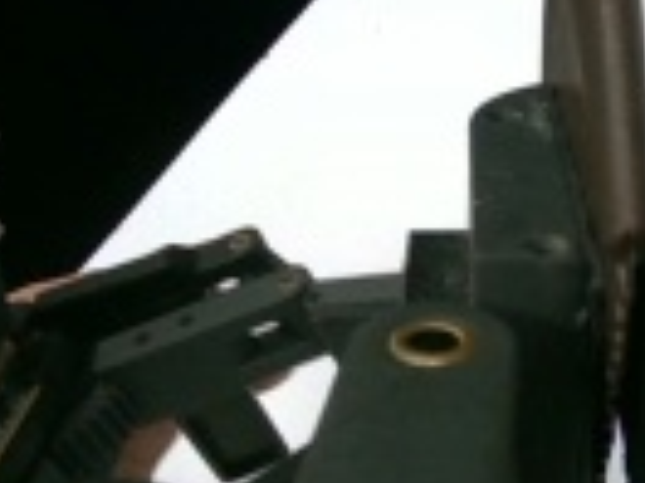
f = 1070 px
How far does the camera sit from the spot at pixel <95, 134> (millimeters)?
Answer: 1300 millimeters, roughly.
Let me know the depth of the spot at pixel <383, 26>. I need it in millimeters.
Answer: Around 542 millimeters.
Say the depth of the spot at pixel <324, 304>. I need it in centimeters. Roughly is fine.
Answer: It's 23 centimeters away.
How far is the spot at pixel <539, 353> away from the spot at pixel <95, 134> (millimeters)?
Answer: Best guess: 1260 millimeters.
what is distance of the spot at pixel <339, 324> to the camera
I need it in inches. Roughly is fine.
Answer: Maybe 9 inches.
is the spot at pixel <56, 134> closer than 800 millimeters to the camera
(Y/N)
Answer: N
